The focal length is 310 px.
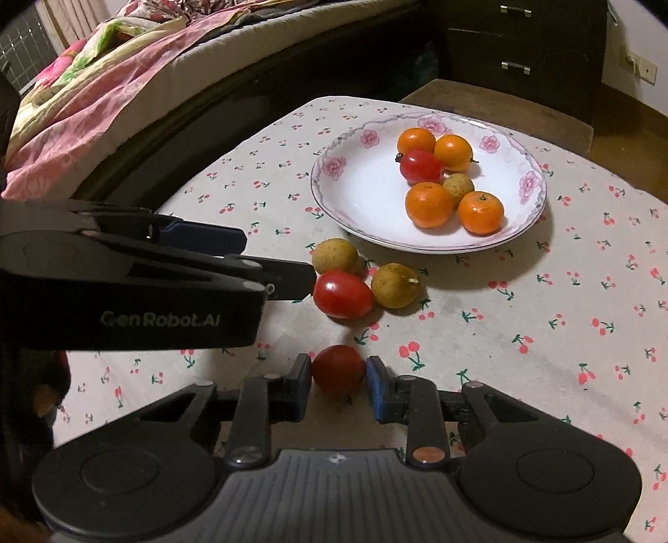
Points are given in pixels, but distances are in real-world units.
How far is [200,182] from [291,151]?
11.4 cm

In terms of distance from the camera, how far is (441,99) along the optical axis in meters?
0.37

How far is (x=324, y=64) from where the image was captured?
47.4cm

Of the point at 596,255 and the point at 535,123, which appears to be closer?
the point at 596,255

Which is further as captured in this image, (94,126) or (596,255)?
(94,126)

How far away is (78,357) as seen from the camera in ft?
0.74

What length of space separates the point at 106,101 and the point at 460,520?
0.43 metres

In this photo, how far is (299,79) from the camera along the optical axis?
0.45 m

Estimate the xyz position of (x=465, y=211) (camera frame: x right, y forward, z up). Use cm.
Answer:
(8.8, 19.5, 5.4)

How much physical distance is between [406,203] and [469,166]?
3.75 inches

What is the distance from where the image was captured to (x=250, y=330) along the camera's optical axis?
0.10m

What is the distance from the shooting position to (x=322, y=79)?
0.49 m

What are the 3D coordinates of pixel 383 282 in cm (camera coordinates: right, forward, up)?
(2.7, 18.0, 0.5)

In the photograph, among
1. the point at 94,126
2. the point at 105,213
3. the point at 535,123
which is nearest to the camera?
the point at 105,213

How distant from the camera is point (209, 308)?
0.08 m

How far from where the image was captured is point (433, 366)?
169mm

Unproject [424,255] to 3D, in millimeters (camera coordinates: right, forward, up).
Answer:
(62, 213, 25)

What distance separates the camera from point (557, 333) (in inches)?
6.22

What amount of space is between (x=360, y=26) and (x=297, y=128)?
407mm

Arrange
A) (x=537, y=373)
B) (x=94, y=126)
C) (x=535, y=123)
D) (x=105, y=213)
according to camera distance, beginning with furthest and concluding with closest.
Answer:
(x=535, y=123)
(x=94, y=126)
(x=537, y=373)
(x=105, y=213)

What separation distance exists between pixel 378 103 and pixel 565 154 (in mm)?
243

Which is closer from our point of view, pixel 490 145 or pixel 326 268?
pixel 326 268

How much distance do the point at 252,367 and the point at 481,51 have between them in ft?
3.45
